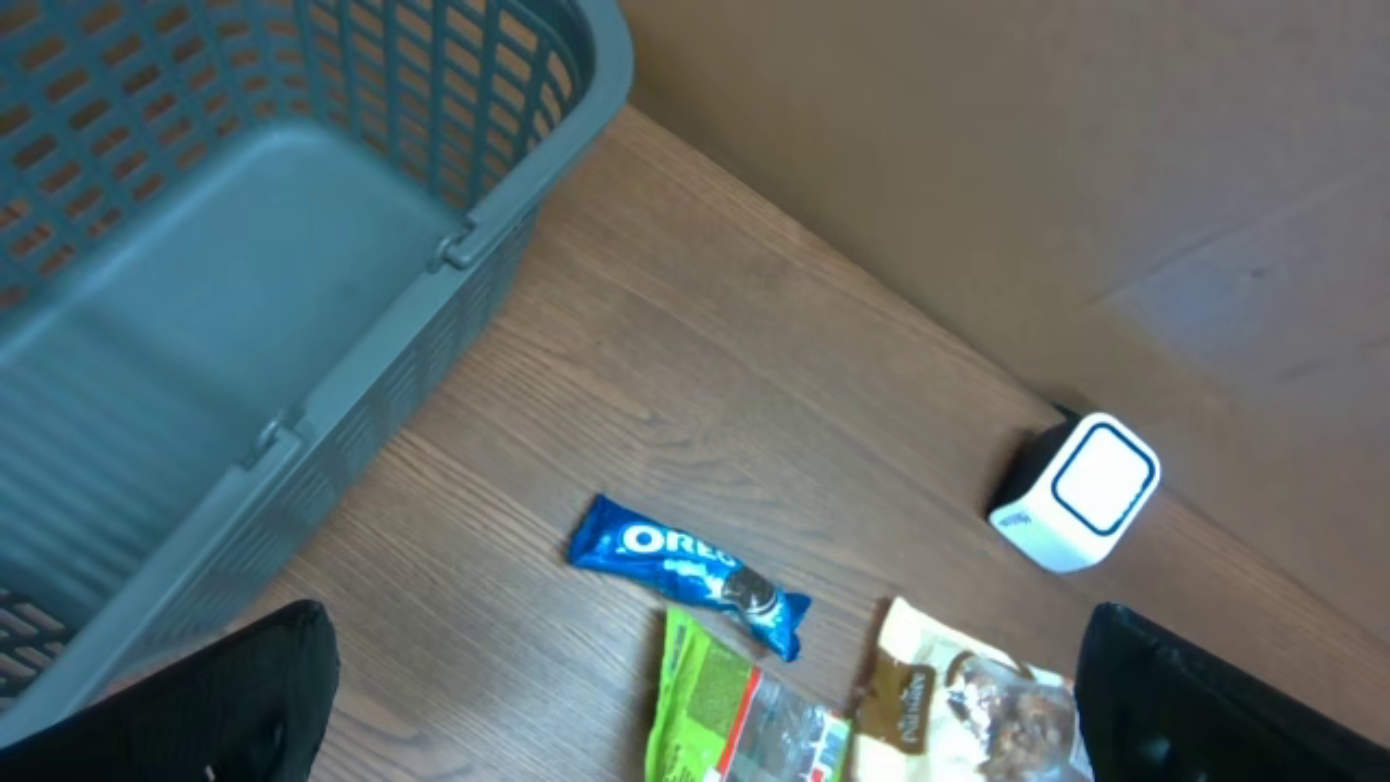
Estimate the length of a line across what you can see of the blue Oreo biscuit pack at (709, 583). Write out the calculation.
Physical size ~ 17.8 cm
Endpoints: (581, 526), (797, 623)
Apparent size = sqrt((797 - 581)**2 + (623 - 526)**2) = 237 px
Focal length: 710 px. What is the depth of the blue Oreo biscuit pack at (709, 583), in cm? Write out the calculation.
Distance = focal length * physical size / apparent size = 710 * 17.8 / 237 = 53.3 cm
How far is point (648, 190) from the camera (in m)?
0.66
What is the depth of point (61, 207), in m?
0.43
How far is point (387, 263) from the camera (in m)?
0.54
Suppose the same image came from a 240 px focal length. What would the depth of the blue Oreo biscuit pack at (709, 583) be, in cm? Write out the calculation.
Distance = focal length * physical size / apparent size = 240 * 17.8 / 237 = 18.0 cm
